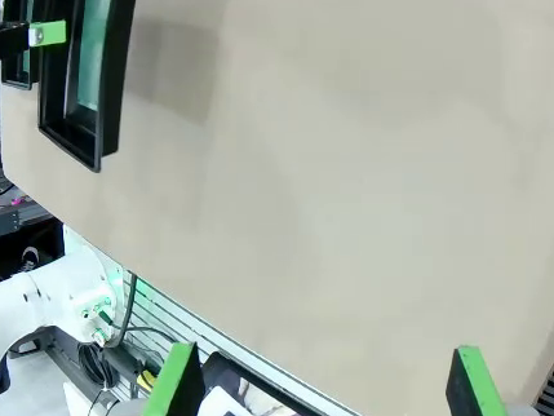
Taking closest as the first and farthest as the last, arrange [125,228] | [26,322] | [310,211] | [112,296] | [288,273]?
[310,211] → [288,273] → [125,228] → [26,322] → [112,296]

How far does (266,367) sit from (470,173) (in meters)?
0.472

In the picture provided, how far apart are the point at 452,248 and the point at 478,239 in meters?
0.020

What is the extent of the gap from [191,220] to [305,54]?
20.7 cm

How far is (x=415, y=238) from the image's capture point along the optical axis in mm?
312

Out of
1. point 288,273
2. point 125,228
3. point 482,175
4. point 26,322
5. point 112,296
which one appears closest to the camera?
point 482,175

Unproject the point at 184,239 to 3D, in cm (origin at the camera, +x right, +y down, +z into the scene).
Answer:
(-9.7, 3.2, 47.4)

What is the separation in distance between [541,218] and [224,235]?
0.921ft

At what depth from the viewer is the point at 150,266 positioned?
530 millimetres

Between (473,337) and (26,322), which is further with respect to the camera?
(26,322)

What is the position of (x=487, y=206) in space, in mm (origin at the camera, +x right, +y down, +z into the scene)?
(134, -2, 274)

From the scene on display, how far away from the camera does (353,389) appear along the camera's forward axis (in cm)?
37.9

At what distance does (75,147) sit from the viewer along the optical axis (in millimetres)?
418

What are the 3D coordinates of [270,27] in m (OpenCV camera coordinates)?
(-0.007, -0.143, 0.349)

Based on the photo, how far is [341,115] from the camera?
0.328 m

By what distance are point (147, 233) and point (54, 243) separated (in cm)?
234.5

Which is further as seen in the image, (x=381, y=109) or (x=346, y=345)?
(x=346, y=345)

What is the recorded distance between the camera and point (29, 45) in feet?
1.257

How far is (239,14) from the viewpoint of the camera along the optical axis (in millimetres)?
366

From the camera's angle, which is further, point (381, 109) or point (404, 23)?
point (381, 109)

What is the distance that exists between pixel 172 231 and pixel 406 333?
26.8 centimetres

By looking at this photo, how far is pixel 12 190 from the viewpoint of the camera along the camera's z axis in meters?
1.960

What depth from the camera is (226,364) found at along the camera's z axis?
693mm
